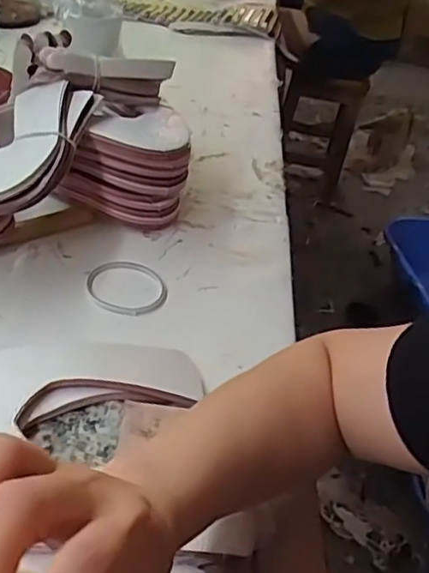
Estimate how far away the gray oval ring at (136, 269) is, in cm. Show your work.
Edges: (85, 288), (167, 288)
Physical size ≈ 8.6 cm
Apparent size = 167 − 85 = 82 px
Focal length ≈ 610 px
Distance from the camera = focal length × physical size ÷ apparent size = 610 × 8.6 ÷ 82 = 64.0 cm
